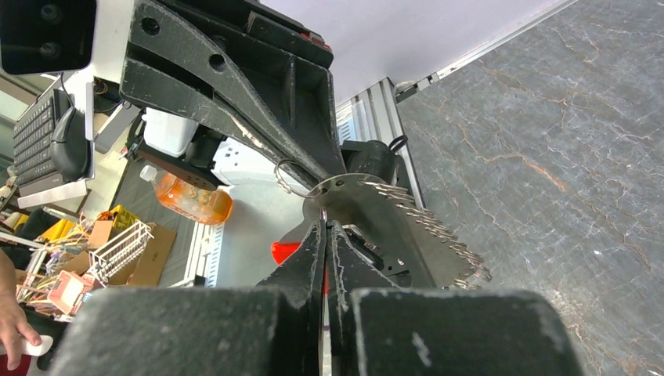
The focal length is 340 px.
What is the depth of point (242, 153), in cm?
48.2
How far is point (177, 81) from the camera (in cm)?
16.2
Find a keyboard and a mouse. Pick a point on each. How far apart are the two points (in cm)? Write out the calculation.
Keyboard: pixel (35, 125), depth: about 55.7 cm
Mouse: pixel (70, 144), depth: about 44.1 cm
Difference in the image plane: about 15.4 cm
Depth difference = 55.7 - 44.1 = 11.6 cm
Total distance = sqrt(difference in the image plane^2 + depth difference^2) = sqrt(15.4^2 + 11.6^2) = 19.3 cm
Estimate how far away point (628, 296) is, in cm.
32.0
